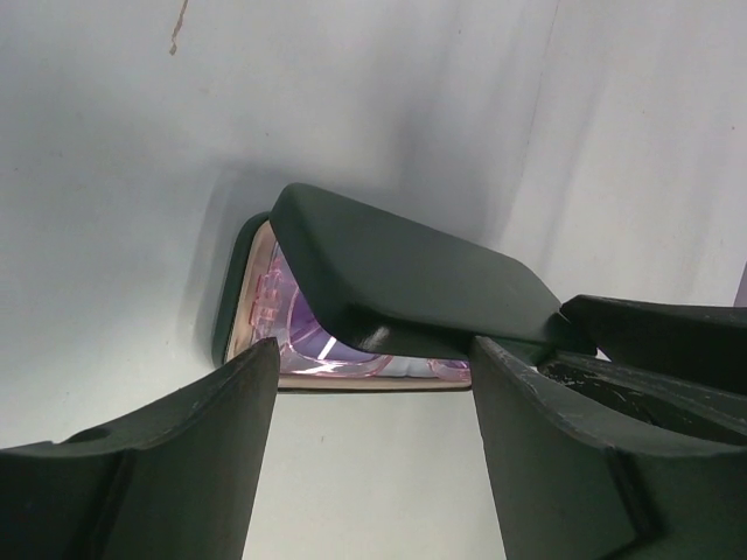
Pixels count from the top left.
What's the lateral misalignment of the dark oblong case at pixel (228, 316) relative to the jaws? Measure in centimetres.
5.5 left
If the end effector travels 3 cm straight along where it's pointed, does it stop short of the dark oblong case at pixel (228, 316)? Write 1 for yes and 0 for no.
0
